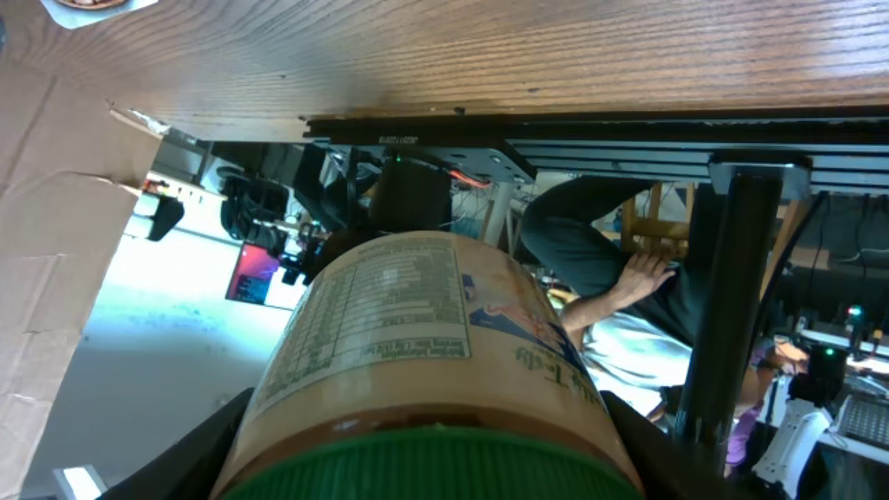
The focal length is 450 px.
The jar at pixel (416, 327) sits 8 centimetres from the camera.
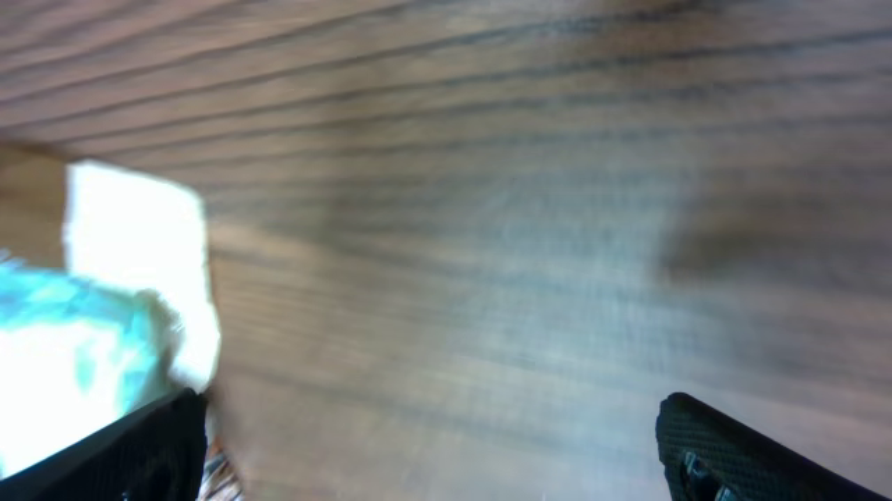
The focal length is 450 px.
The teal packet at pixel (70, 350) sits 15 centimetres from the camera.
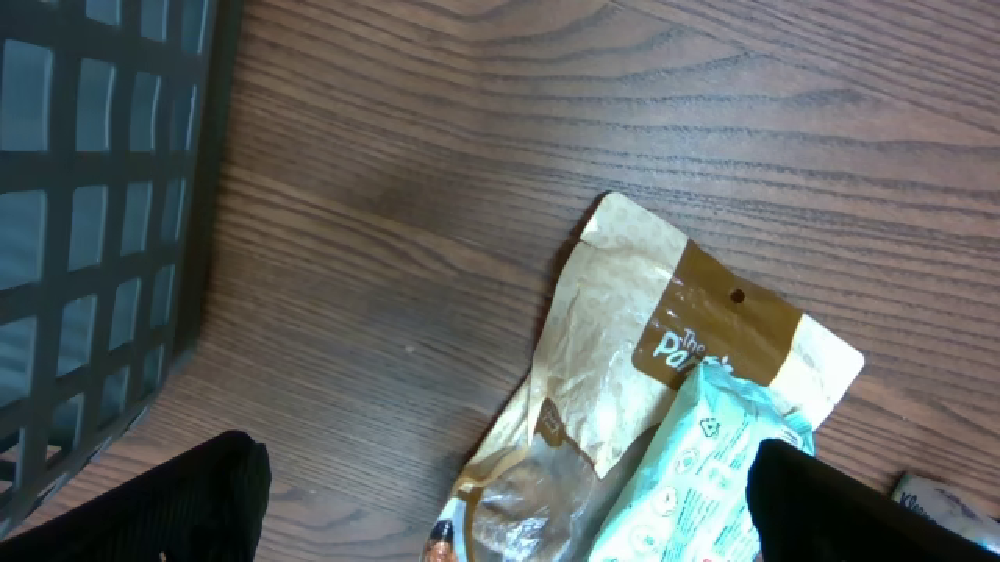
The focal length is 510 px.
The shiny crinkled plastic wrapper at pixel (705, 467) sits 21 centimetres from the camera.
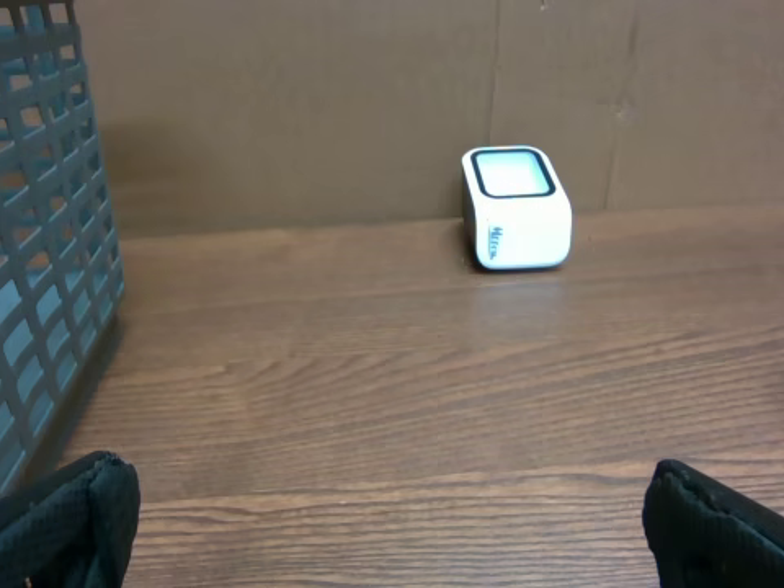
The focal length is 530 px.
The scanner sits 48 centimetres from the camera.
